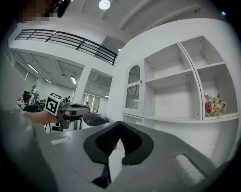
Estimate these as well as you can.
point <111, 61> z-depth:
2099 mm.
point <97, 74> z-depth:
2010 mm.
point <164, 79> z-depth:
385 mm.
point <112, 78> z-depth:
1812 mm.
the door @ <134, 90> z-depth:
592 mm.
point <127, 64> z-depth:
1258 mm.
